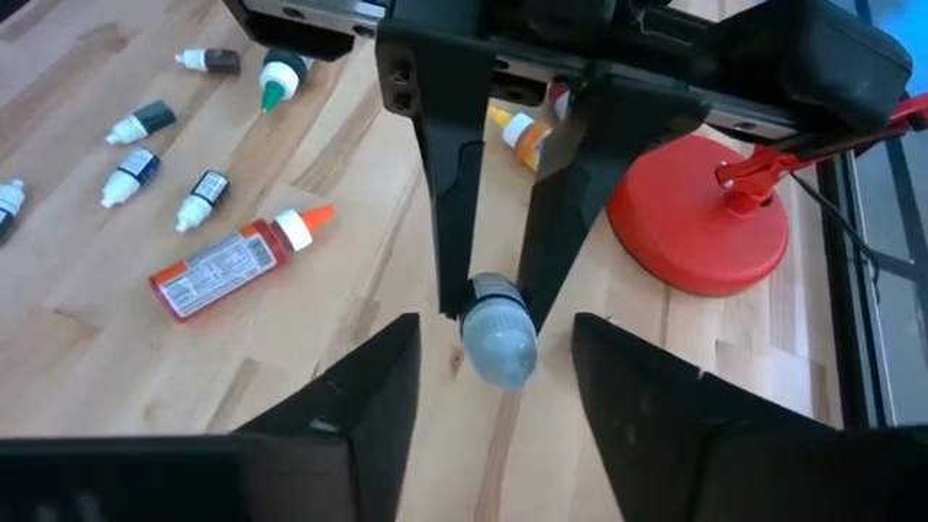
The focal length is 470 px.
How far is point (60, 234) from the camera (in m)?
0.314
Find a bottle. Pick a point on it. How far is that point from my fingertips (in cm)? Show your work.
Where the fingertips would meet: pixel (507, 339), depth ≈ 10.9 cm
Bottle: pixel (226, 266), depth ≈ 28.9 cm
Ahead = object depth − fingertip depth = 28.9 − 10.9 = 18.0 cm
Right of the fingertips ≈ -15.5 cm
Down from the fingertips ≈ -1.4 cm
Straight-line distance = √(ahead² + right² + down²) = √(18.0² + (-15.5)² + (-1.4)²) = 23.8 cm
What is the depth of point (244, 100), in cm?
39.0
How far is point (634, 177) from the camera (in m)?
0.377
